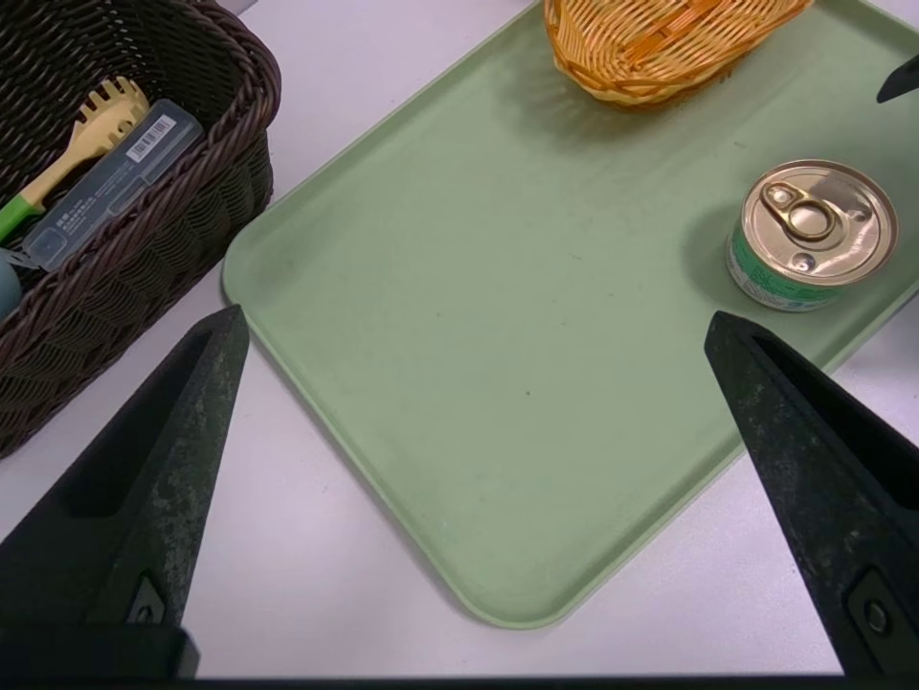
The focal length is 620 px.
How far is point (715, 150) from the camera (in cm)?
34.1
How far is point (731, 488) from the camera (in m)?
0.283
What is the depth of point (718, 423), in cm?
29.2
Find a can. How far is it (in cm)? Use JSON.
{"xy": [814, 238], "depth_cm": 27.8}
